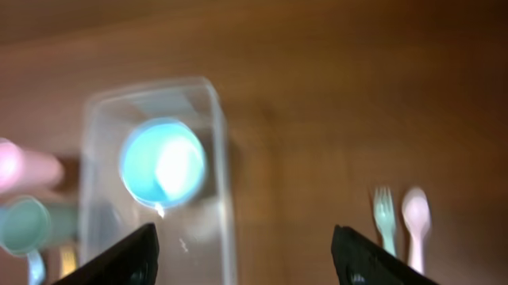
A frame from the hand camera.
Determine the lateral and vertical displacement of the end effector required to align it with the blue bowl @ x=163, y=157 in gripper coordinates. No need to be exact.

Left by 14cm and down by 12cm.

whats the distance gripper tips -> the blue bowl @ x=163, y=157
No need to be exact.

33cm.

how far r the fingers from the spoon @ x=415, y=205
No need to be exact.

34cm.

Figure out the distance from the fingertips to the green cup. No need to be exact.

43cm.

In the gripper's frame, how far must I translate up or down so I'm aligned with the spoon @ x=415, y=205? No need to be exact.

Down by 15cm.

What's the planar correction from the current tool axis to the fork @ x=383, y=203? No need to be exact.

Right by 18cm and down by 16cm.

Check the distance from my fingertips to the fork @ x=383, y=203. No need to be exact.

33cm.

